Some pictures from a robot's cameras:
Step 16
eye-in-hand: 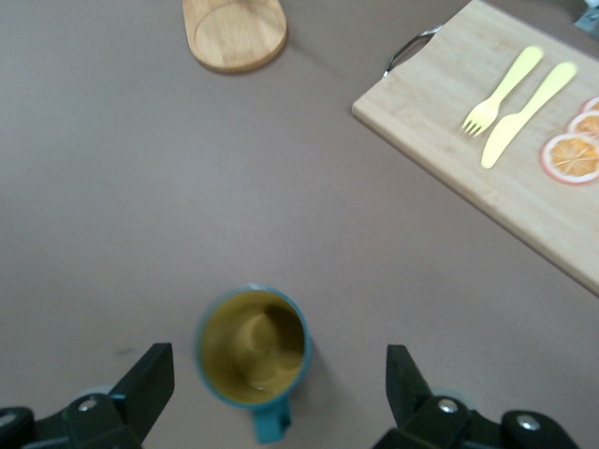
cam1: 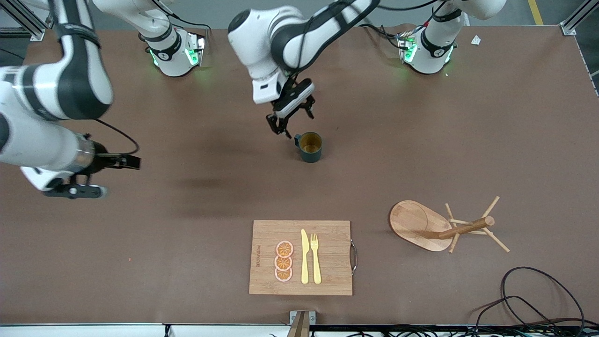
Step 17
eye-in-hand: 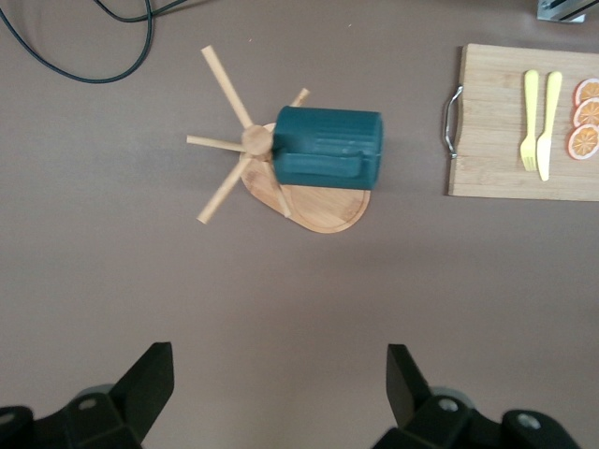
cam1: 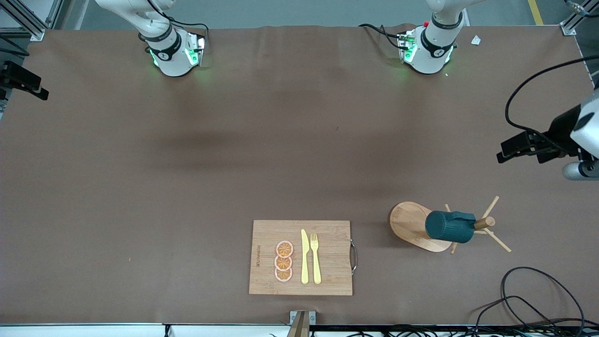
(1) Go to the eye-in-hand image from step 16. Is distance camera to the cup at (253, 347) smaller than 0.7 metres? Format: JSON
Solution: {"estimate": true}
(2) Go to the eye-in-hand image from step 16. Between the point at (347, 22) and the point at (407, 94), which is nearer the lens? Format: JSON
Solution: {"estimate": "point at (407, 94)"}
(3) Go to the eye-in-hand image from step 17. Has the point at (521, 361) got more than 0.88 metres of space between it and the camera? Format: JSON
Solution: {"estimate": false}
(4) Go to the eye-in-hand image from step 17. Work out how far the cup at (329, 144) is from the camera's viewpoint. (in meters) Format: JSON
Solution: {"estimate_m": 0.339}
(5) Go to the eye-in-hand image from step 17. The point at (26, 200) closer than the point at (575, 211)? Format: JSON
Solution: {"estimate": true}
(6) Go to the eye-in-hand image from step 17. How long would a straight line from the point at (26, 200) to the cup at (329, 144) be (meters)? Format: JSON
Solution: {"estimate_m": 0.496}
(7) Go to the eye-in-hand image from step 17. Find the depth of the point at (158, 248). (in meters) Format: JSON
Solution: {"estimate_m": 0.580}
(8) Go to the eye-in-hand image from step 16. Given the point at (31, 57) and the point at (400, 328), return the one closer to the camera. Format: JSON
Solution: {"estimate": "point at (400, 328)"}
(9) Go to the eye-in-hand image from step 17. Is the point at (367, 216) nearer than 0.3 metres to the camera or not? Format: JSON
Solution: {"estimate": false}
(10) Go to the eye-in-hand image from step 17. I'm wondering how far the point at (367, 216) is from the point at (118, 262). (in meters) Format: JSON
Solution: {"estimate_m": 0.410}
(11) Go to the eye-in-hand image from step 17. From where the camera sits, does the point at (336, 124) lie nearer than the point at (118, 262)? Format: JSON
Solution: {"estimate": true}
